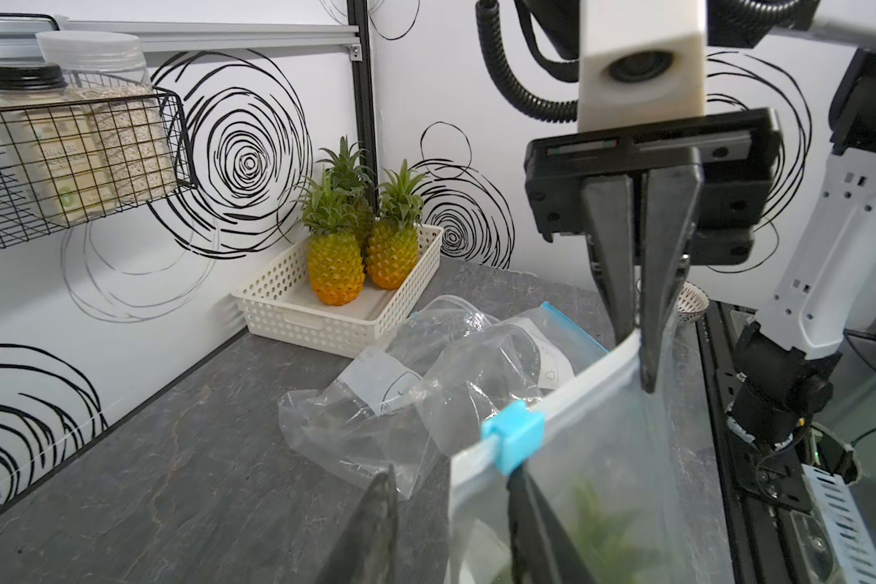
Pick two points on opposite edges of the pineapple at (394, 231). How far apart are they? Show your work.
Actual span ≈ 22.3 cm
Endpoints: (388, 289), (402, 163)
Apparent span = √((402 - 388)² + (289 - 163)²) = 127 px
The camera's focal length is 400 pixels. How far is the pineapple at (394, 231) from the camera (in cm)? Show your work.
Distance from the camera = focal length × actual span / apparent span = 400 × 22.3 / 127 = 70.2 cm
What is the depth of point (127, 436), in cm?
50.0
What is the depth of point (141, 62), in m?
0.336
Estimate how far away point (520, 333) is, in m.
0.465
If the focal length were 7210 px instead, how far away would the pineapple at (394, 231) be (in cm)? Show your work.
Distance from the camera = focal length × actual span / apparent span = 7210 × 22.3 / 127 = 1266.0 cm
